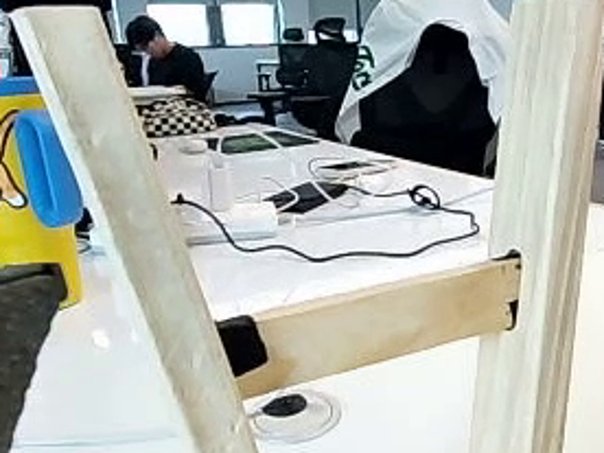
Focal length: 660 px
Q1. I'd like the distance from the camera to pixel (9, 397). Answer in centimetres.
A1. 8.2

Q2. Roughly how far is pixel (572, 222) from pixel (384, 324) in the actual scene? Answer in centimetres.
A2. 7.7

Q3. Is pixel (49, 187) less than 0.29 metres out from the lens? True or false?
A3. False

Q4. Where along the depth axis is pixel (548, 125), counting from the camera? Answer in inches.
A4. 8.9

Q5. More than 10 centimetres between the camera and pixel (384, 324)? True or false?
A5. True

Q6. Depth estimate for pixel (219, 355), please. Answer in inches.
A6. 7.6

